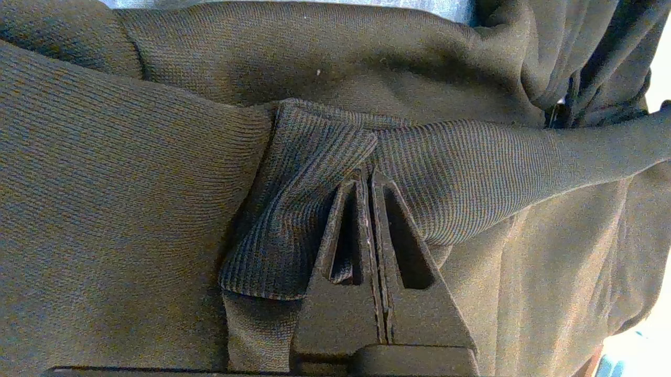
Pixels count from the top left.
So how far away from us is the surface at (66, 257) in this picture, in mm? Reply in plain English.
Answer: The surface at (66, 257) is at a depth of 71 millimeters.
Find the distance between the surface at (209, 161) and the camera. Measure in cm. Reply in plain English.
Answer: The estimated depth of the surface at (209, 161) from the camera is 8.7 centimeters.
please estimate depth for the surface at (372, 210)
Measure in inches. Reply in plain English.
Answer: Seen from the camera, the surface at (372, 210) lies at a depth of 3.8 inches.
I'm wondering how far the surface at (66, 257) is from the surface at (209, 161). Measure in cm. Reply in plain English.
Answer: A string stretched from the surface at (209, 161) to the surface at (66, 257) would measure 3.6 centimeters.
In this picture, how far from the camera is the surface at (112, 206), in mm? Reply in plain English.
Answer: The camera is separated from the surface at (112, 206) by 73 millimeters.
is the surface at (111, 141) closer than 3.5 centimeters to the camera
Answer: no
